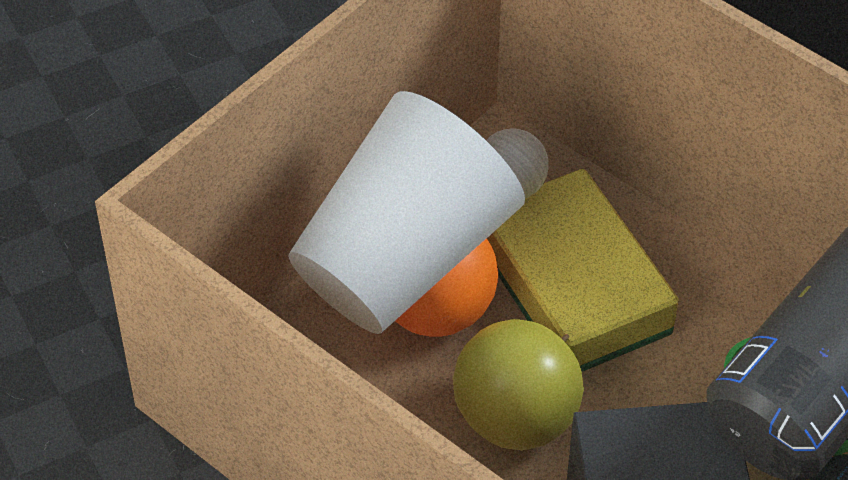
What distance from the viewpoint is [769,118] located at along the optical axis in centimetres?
104.4

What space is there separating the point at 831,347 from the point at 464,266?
21.9 cm

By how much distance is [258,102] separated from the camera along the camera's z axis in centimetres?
99.3

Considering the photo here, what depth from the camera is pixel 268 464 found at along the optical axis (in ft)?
3.263

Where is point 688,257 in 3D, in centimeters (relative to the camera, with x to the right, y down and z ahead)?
(14.9, 1.0, 113.2)

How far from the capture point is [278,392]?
3.055 ft

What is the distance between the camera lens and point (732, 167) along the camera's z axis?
109.0cm

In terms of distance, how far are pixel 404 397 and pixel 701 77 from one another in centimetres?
23.1

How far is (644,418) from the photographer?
3.157 feet

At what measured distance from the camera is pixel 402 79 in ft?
3.602

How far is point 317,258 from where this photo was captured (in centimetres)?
97.9

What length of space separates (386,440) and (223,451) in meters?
0.168

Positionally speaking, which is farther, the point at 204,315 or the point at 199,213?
the point at 199,213

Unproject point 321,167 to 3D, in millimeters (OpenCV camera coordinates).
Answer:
(-55, -39, 1079)

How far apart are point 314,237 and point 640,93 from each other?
0.223 meters

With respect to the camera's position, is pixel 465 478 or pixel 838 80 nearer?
pixel 465 478

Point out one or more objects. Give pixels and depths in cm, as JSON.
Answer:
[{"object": "sponge", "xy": [582, 272], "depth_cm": 108.6}]
